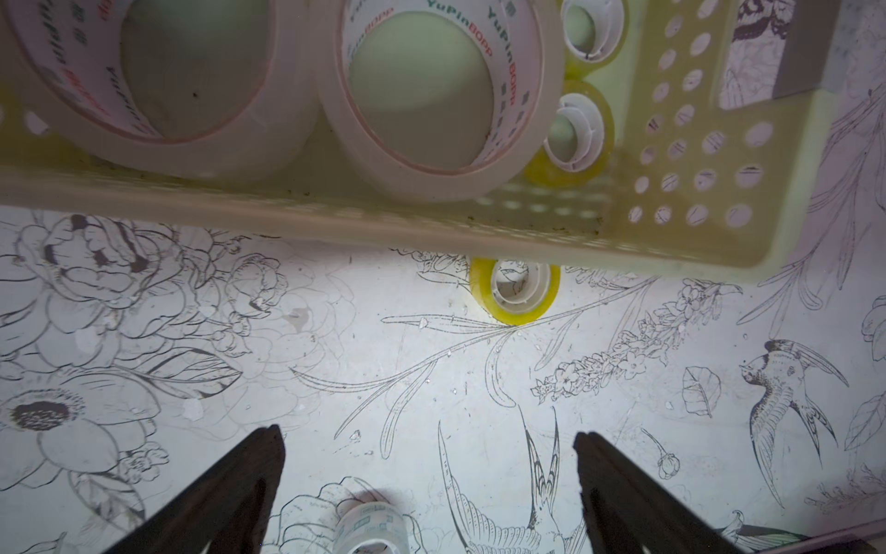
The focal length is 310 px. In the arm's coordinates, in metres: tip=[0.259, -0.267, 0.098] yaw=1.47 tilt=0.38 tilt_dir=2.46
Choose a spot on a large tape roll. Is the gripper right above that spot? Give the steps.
Large tape roll: at (515, 29)
Spot straight below the gripper: (396, 341)
Gap right in the image ≈ 0.047 m
Gap up in the image ≈ 0.138 m
Image right, in the arm's axes = (cos(yaw), sin(yaw)) = (cos(1.47), sin(1.47)) = (0.101, 0.995)
Image up, in the arm's axes = (-sin(yaw), cos(yaw)) = (-0.995, 0.101)
Move = gap right * image right + gap up * image up = 0.047 * (0.101, 0.995) + 0.138 * (-0.995, 0.101) = (-0.133, 0.061) m
Target = tip + move = (0.259, -0.267) + (-0.133, 0.061) = (0.126, -0.206) m
Distance to move = sqrt((-0.133)^2 + 0.061^2) = 0.146 m
Lined up (within 0.02 m)? 0.146 >= 0.02, so no
